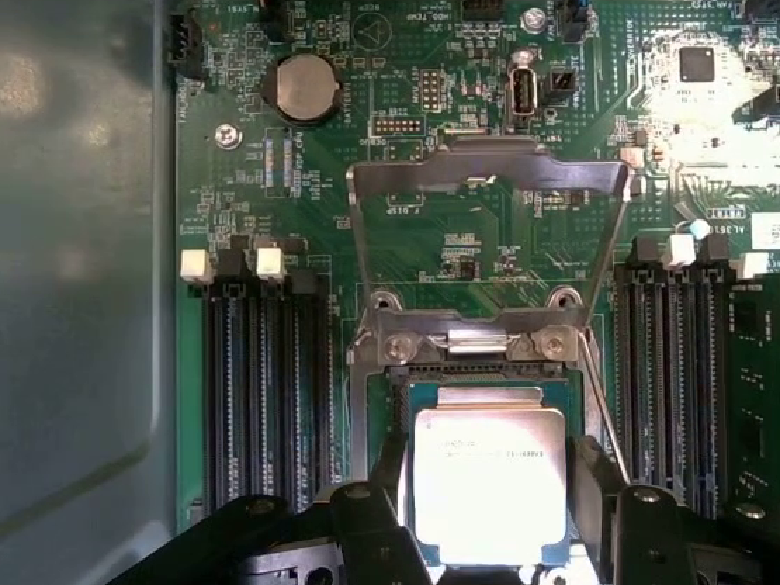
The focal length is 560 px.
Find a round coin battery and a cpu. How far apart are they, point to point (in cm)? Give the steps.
Round coin battery: at (308, 87), depth: about 16.6 cm
Cpu: at (489, 484), depth: about 14.2 cm
Offset in the image plane: about 12.2 cm
Depth offset = 16.6 - 14.2 = 2.4 cm
Total distance = sqrt(offset in the image plane^2 + depth offset^2) = sqrt(12.2^2 + 2.4^2) = 12.4 cm
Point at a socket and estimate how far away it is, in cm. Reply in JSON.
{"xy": [420, 377], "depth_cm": 16.1}
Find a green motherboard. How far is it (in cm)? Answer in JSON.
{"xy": [463, 236], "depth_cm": 17.1}
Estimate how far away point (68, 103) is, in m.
0.12
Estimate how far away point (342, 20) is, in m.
0.17
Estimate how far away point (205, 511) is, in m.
0.16
